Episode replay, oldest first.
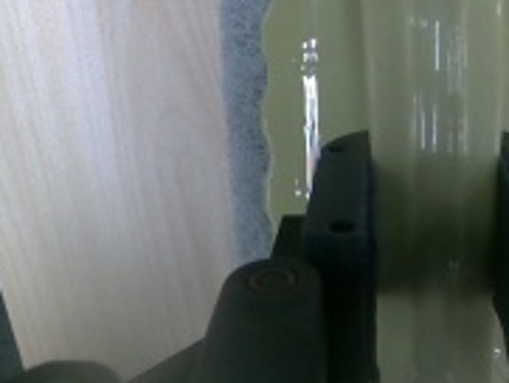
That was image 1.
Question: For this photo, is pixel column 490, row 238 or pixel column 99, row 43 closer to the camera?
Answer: Pixel column 490, row 238

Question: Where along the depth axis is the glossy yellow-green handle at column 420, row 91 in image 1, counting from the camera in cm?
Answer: 9.0 centimetres

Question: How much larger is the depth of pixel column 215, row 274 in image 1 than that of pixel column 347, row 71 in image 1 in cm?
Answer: 10.1 centimetres

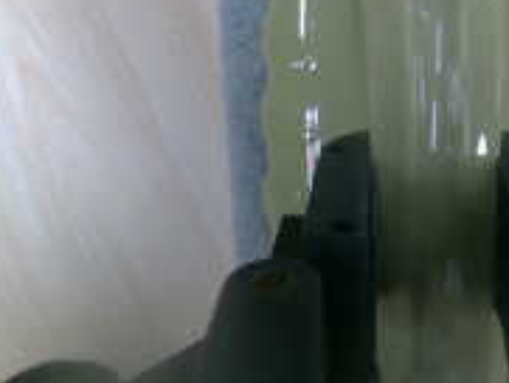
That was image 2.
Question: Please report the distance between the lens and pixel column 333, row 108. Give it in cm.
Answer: 11.2 centimetres

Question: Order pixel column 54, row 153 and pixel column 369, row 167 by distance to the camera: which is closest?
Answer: Pixel column 369, row 167

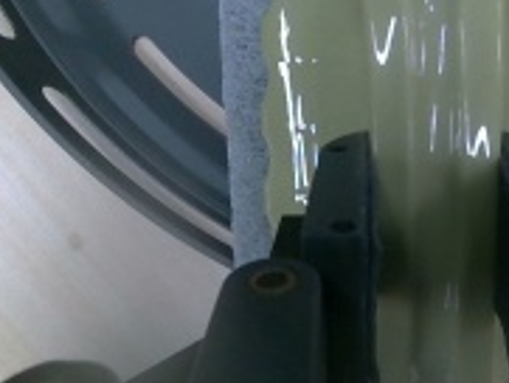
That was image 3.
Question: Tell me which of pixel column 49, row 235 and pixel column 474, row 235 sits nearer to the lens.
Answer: Pixel column 474, row 235

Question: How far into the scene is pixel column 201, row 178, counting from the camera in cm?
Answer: 23.7 centimetres

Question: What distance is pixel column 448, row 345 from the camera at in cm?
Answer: 9.4 centimetres

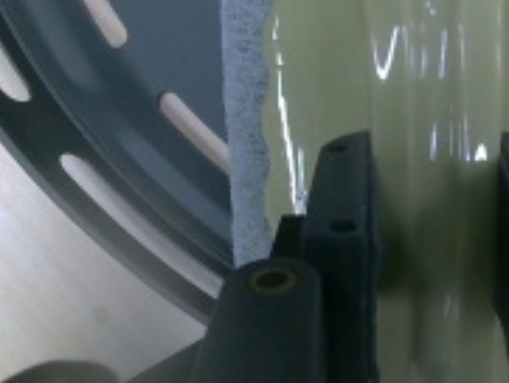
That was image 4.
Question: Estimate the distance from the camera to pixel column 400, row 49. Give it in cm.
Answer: 9.1 centimetres

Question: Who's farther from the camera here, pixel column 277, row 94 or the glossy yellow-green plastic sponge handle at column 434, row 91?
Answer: Pixel column 277, row 94

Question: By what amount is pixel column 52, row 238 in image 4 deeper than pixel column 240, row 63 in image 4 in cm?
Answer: 10.1 centimetres

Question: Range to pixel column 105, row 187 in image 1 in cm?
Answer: 21.1 centimetres

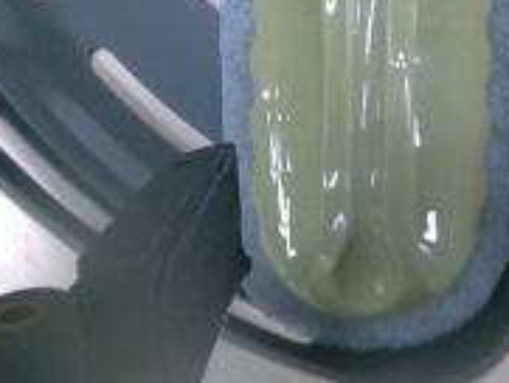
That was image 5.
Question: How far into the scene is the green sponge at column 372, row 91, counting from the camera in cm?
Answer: 12.0 centimetres

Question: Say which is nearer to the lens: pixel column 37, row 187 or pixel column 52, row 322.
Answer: Pixel column 52, row 322

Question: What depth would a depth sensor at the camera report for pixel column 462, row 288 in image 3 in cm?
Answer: 9.3 centimetres

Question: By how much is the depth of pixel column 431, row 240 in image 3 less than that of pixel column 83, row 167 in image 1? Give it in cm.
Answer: 11.8 centimetres

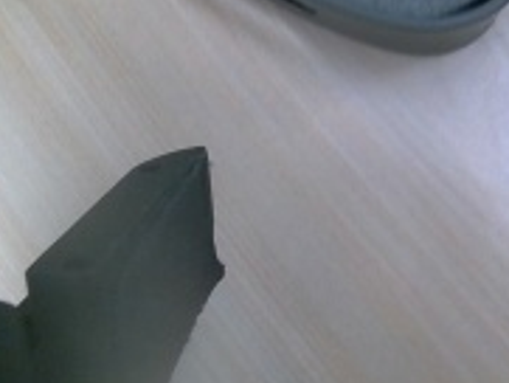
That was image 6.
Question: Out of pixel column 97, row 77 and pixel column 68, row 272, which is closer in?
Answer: Pixel column 68, row 272

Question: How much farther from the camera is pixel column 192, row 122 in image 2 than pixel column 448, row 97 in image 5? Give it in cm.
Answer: 9.9 centimetres

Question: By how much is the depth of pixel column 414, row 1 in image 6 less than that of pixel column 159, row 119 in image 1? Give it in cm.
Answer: 5.0 centimetres

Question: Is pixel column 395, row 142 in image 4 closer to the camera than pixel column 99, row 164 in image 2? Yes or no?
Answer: Yes

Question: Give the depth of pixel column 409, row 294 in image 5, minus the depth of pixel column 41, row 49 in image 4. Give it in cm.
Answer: -6.9 centimetres

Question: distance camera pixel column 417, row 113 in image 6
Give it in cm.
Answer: 18.1 centimetres

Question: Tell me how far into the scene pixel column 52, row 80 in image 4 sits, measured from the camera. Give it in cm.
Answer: 21.7 centimetres

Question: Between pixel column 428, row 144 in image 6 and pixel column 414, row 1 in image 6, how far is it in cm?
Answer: 4.8 centimetres

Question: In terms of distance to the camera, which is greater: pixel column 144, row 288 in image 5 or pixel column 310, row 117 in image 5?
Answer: Pixel column 310, row 117 in image 5

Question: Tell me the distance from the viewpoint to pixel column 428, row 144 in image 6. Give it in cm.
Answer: 18.1 centimetres

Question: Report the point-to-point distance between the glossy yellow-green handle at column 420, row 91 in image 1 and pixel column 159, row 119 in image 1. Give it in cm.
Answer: 12.3 centimetres

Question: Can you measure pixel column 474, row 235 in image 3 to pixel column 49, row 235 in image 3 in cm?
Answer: 19.9 centimetres

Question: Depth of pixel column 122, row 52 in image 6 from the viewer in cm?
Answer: 19.8 centimetres

